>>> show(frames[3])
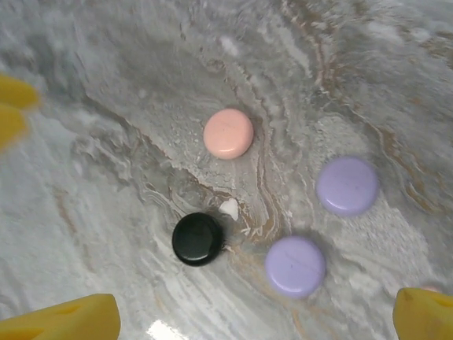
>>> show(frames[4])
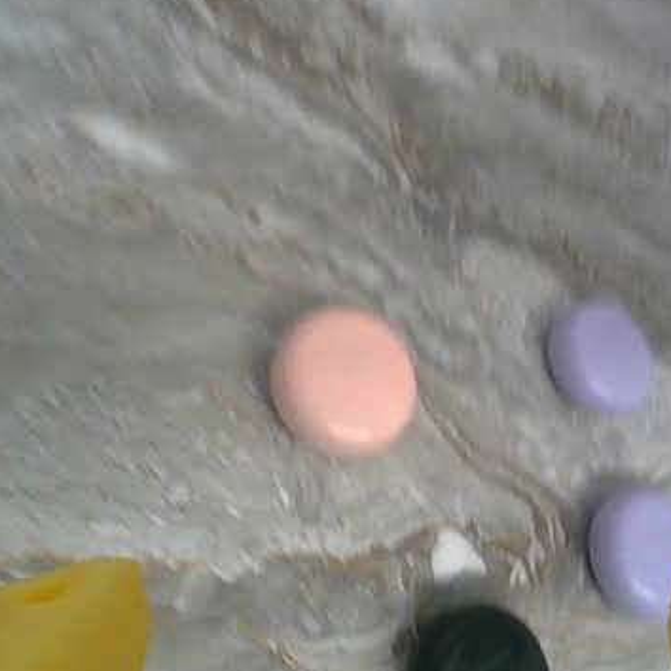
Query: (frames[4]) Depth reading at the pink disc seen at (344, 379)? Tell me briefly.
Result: Maybe 0.237 meters.
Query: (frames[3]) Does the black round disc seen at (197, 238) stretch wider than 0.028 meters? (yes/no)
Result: yes
